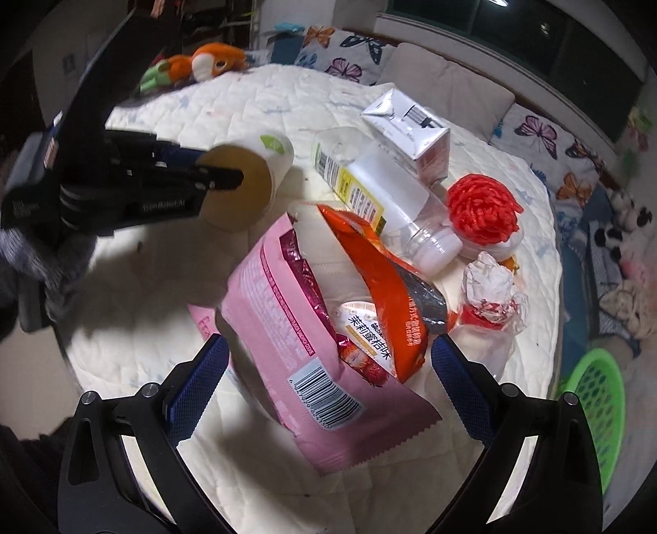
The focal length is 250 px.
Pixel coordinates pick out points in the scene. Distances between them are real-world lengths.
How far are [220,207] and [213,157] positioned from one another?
37 mm

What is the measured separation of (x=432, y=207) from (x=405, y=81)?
1.05 m

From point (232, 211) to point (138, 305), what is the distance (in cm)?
10.0

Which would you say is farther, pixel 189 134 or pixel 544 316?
pixel 189 134

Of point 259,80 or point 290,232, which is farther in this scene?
point 259,80

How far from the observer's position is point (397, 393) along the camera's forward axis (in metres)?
0.08

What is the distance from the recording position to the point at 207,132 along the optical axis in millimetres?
285

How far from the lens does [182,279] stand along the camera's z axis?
0.16 meters

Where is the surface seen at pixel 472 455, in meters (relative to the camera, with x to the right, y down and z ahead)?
(0.095, 0.127, 0.113)

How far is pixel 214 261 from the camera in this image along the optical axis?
0.566ft

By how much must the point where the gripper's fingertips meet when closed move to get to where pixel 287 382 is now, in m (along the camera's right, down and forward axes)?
(-0.019, 0.013, -0.031)

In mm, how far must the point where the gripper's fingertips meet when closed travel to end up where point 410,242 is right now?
96

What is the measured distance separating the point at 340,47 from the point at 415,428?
1363mm

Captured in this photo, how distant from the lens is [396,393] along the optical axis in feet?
0.28

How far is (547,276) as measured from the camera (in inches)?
8.56

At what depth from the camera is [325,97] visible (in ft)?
1.28

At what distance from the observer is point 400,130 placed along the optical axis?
0.17 m

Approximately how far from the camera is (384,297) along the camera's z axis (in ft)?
0.36

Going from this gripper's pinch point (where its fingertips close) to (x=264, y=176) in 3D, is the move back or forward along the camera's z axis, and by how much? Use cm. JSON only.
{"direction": "forward", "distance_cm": 2.3}

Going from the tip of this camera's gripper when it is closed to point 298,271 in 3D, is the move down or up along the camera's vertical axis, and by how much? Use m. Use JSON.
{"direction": "up", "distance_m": 0.034}

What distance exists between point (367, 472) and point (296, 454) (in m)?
0.04

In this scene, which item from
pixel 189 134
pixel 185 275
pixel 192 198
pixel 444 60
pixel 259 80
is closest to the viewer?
pixel 192 198

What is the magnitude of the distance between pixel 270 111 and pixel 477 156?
1.158 ft

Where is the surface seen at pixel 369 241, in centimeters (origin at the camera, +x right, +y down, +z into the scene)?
(1.8, -1.1, 11.7)

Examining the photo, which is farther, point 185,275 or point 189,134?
point 189,134

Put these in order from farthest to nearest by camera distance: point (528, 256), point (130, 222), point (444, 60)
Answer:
point (444, 60) → point (528, 256) → point (130, 222)

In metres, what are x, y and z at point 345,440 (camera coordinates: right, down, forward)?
(0.006, 0.075, 0.089)
